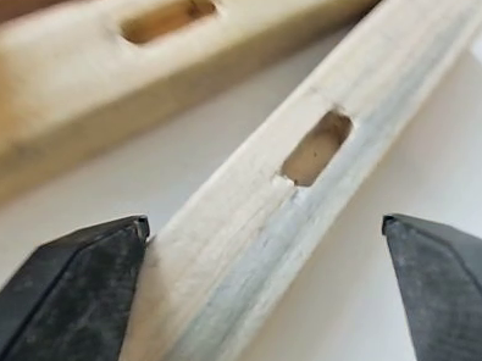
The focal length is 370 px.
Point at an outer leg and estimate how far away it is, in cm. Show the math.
Location: (299, 168)
Edge pixels: (207, 179), (311, 251)
Span in pixels = √((311 - 207)² + (251 - 179)²) = 126 px
True span ≈ 3.4 cm
Depth = focal length × true span / span in pixels = 370 × 3.4 / 126 = 10.0 cm
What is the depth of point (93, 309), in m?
0.071
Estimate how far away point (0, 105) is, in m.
0.093
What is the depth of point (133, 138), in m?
0.112
